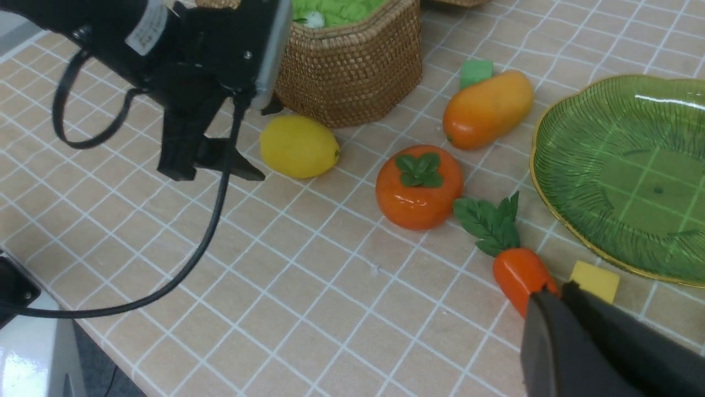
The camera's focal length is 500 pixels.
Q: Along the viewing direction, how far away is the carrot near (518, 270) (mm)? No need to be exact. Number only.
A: 413
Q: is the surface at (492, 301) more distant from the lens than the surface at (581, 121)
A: no
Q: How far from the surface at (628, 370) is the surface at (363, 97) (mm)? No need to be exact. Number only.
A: 492
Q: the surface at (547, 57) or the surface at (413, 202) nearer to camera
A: surface at (413, 202)
